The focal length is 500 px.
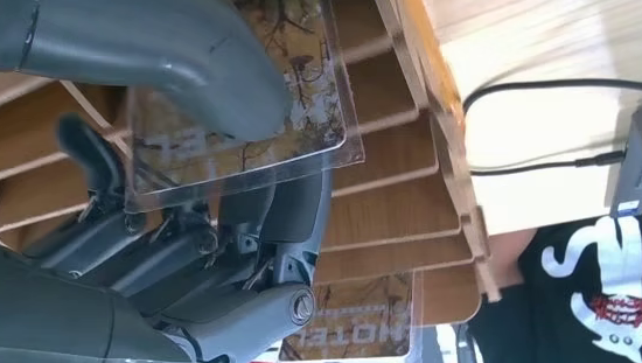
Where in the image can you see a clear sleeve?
(256,153)

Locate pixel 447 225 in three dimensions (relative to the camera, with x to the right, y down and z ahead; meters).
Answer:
(0.045, 0.016, 0.187)

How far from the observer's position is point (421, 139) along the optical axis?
17.1 cm

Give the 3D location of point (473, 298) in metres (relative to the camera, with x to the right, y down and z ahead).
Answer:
(0.065, 0.051, 0.223)

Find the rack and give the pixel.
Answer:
(398, 199)

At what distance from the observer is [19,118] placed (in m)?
0.195

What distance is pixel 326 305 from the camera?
8.48 inches

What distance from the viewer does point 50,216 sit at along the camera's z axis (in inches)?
8.32

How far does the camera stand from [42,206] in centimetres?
21.2

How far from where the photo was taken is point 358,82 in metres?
0.163

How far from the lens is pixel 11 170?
0.626 ft

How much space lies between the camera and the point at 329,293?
22.0 cm
